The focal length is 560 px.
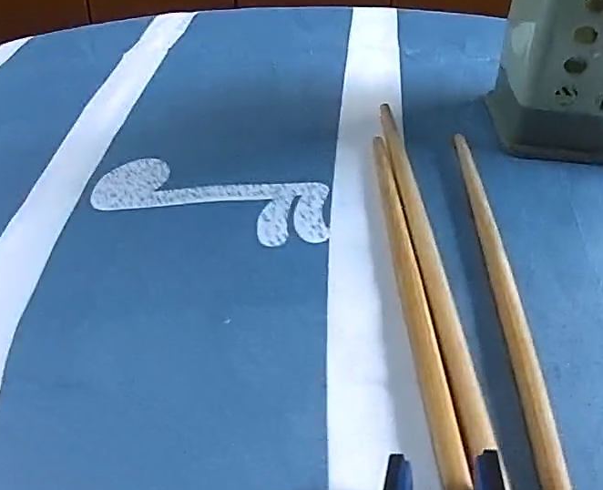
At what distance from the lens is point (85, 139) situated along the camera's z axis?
0.822 ft

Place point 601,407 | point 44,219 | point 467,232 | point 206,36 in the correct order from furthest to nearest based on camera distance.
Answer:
point 206,36
point 44,219
point 467,232
point 601,407

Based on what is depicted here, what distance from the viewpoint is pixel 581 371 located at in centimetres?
14.5

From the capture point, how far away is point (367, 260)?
0.595 feet

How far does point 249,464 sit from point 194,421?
20mm

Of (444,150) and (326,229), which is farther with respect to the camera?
(444,150)

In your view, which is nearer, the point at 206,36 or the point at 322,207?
the point at 322,207

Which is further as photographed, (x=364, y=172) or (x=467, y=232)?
(x=364, y=172)

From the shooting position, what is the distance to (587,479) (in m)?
0.12

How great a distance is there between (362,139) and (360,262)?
0.241 feet

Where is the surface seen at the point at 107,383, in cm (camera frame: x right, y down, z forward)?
(-5.8, 3.7, 15.3)

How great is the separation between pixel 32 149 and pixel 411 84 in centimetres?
18.9

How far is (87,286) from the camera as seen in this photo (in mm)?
182

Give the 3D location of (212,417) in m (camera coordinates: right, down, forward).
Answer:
(-0.025, 0.045, 0.143)

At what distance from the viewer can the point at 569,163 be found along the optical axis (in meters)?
0.22

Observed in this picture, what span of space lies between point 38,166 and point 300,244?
0.14m

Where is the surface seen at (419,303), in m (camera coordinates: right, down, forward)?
(0.034, 0.017, 0.161)

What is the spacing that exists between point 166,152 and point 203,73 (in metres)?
0.07

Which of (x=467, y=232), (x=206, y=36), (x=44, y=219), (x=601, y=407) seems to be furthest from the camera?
(x=206, y=36)

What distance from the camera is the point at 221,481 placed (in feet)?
0.42

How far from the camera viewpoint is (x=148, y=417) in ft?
0.47

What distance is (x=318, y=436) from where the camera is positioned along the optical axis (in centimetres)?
13.7

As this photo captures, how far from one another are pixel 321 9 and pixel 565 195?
220 millimetres
